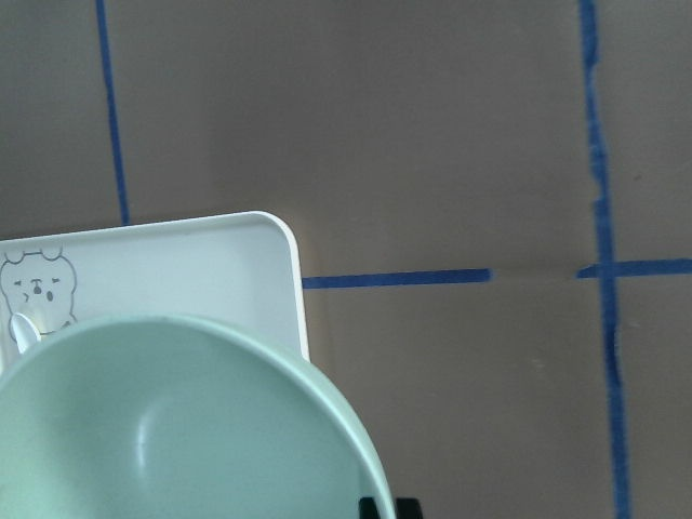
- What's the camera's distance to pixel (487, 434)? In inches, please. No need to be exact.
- Maybe 14 inches.
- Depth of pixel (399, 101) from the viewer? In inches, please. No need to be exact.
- I'd estimate 14 inches.
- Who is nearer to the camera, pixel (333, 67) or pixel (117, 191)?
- The nearer one is pixel (333, 67).
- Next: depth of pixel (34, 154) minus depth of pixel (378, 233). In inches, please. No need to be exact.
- Pixel (34, 154) is farther by 5 inches.
